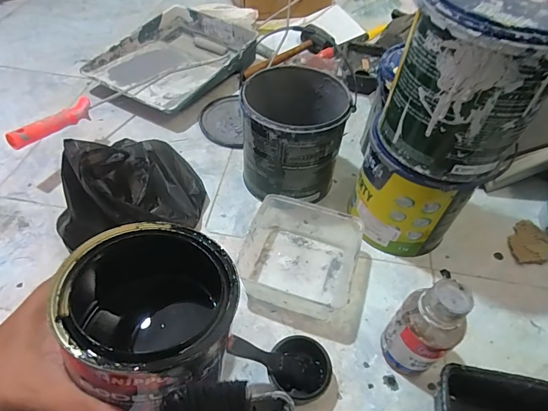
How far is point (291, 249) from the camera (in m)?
0.557
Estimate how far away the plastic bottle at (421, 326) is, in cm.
47.3
